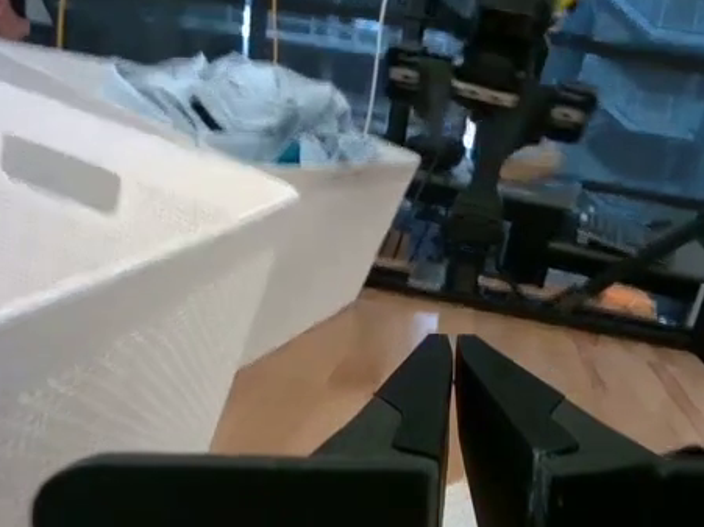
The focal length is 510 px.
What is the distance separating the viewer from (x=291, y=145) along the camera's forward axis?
1.784 feet

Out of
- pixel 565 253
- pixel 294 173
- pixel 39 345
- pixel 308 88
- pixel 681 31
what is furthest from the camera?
pixel 681 31

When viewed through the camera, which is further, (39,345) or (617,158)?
(617,158)

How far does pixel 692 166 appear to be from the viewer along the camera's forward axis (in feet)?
8.11

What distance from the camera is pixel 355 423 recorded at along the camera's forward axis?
0.219ft

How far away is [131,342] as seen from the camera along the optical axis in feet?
0.51

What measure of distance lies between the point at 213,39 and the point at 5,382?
9.697 feet

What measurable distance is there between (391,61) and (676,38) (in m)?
2.61

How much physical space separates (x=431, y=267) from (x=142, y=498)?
0.81 m

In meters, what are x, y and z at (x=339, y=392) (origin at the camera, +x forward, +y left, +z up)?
(0.473, 0.011, -0.121)

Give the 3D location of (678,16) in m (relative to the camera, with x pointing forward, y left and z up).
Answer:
(2.311, -1.571, 1.194)

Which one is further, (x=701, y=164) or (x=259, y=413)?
(x=701, y=164)

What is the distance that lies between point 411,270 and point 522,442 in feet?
2.48

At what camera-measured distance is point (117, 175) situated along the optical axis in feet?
0.98

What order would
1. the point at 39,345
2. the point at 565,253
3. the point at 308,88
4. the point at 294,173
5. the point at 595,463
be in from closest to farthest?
1. the point at 595,463
2. the point at 39,345
3. the point at 294,173
4. the point at 308,88
5. the point at 565,253

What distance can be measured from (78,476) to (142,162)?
0.931 ft

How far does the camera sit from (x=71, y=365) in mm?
130

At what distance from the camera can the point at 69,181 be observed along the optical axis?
0.31 meters

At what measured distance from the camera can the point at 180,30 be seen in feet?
9.03

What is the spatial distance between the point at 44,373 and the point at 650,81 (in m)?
2.93

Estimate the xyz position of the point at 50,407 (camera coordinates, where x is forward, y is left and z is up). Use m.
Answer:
(0.130, 0.074, -0.036)

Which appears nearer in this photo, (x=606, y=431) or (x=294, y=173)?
(x=606, y=431)

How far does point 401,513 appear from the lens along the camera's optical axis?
3.5 cm
